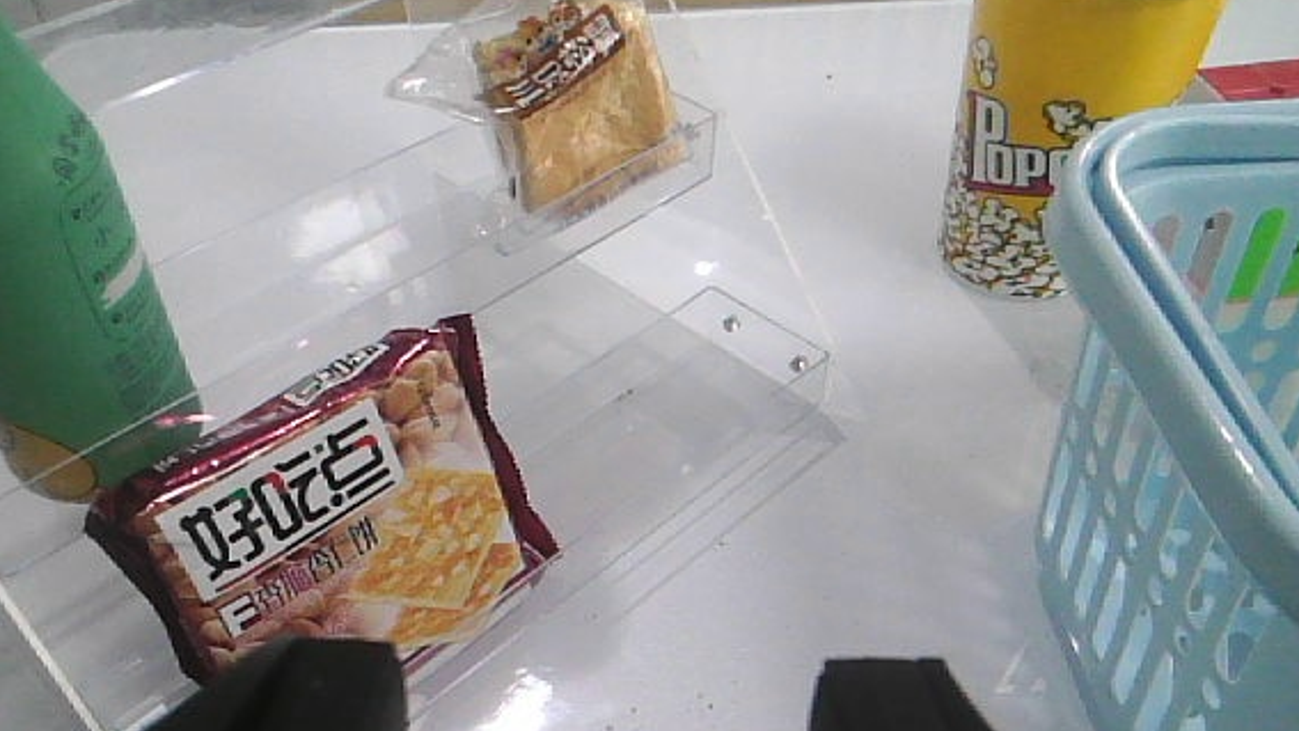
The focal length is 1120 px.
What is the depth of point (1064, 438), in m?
0.433
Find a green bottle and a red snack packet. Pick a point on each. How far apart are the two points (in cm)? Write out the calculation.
Green bottle: at (12, 239), depth ≈ 31.1 cm
Red snack packet: at (358, 509), depth ≈ 39.1 cm
Offset across the image ≈ 10.8 cm
Depth offset = 39.1 - 31.1 = 8.0 cm
Distance = √(offset across the image² + depth offset²) = √(10.8² + 8.0²) = 13.4 cm
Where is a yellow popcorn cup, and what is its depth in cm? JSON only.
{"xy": [1075, 46], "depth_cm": 49.9}
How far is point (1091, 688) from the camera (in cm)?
43.0
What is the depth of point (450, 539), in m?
0.423
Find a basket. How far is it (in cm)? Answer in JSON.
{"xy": [1199, 498], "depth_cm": 28.6}
